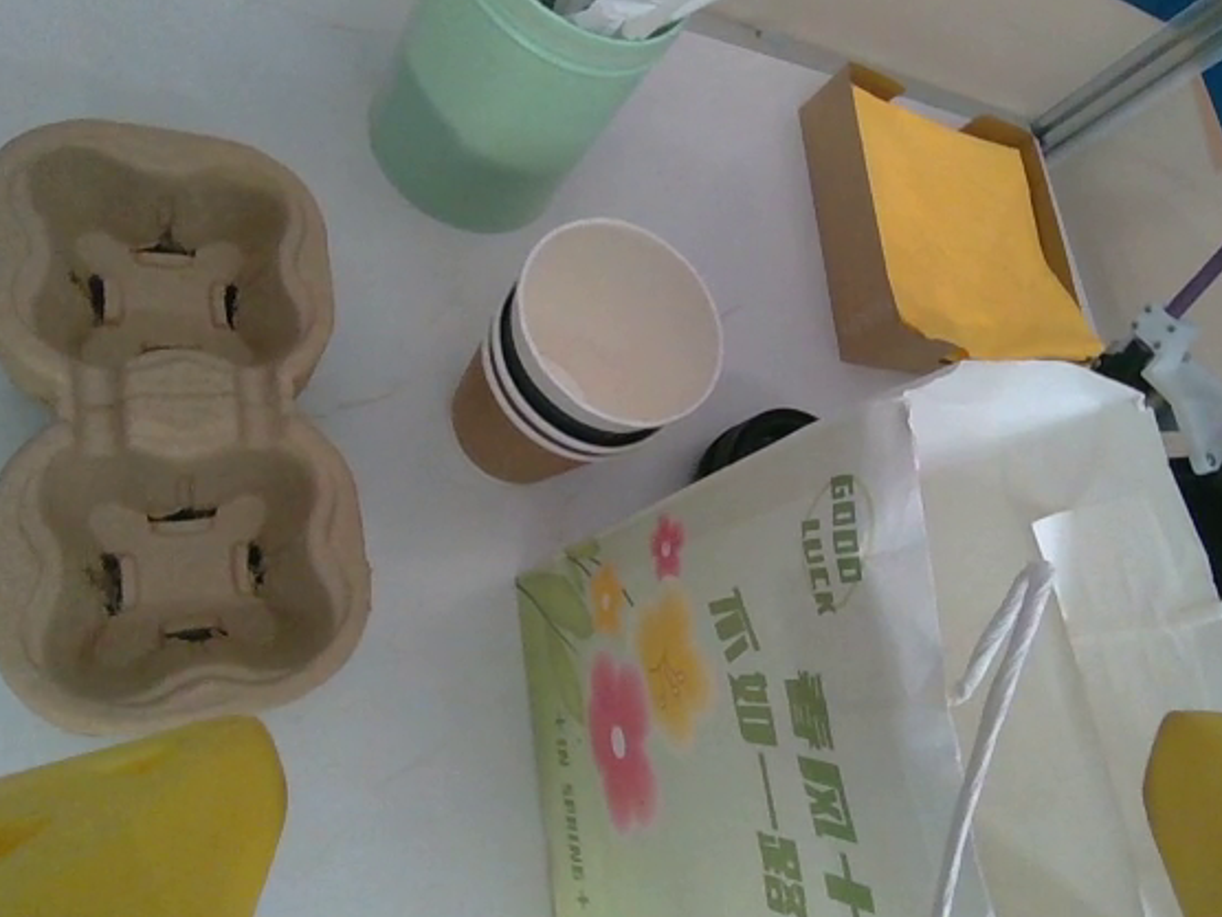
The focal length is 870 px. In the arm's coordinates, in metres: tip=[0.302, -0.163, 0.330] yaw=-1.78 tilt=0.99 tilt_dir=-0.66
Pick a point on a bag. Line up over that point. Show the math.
Bag: pixel (743, 654)
Going straight down, the gripper lands at: (272, 798)
Gap right in the picture ≈ 0.092 m
Gap up in the picture ≈ 0.036 m
Picture right, in the arm's axes = (cos(yaw), sin(yaw)) = (cos(-1.78), sin(-1.78)) = (-0.208, -0.978)
Picture up, in the arm's axes = (-sin(yaw), cos(yaw)) = (0.978, -0.208)
Move = gap right * picture right + gap up * picture up = 0.092 * (-0.208, -0.978) + 0.036 * (0.978, -0.208) = (0.016, -0.097) m
Goal = tip + move = (0.302, -0.163) + (0.016, -0.097) = (0.318, -0.260) m
Distance to move = sqrt(0.016^2 + (-0.097)^2) = 0.098 m
Lined up before the move (within 0.02 m)? 0.098 >= 0.02, so no
